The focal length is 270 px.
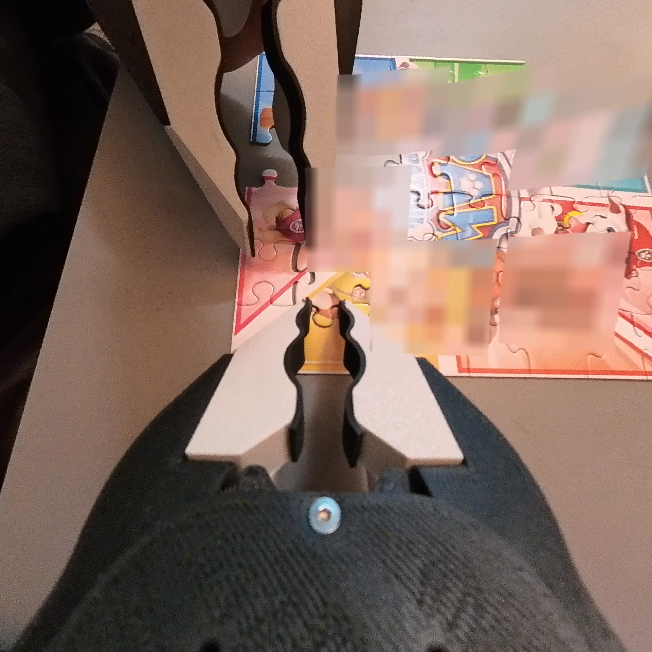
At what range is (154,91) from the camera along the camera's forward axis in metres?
0.099

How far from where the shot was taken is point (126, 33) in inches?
3.53

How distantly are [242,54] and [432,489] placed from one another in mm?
212

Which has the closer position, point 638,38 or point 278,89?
point 278,89

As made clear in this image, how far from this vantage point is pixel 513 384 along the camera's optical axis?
151 mm

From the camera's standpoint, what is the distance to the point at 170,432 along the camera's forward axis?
0.068m

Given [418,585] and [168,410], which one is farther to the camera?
[168,410]

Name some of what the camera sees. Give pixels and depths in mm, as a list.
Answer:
- colourful cartoon jigsaw puzzle (469,197): 178 mm
- grey table (151,289): 159 mm

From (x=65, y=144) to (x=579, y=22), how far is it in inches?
15.69

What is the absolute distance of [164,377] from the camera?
14.8cm

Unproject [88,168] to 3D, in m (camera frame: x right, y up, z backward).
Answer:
(-0.170, 0.113, -0.197)

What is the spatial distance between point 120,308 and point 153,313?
0.75 inches

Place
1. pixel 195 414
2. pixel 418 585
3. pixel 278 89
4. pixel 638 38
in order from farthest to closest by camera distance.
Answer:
1. pixel 638 38
2. pixel 278 89
3. pixel 195 414
4. pixel 418 585

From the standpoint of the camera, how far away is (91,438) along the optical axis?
0.140 meters

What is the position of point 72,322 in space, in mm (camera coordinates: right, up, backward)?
(-142, 2, -153)

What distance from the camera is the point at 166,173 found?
177 mm

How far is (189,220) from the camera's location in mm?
170

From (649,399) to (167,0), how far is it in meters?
0.279
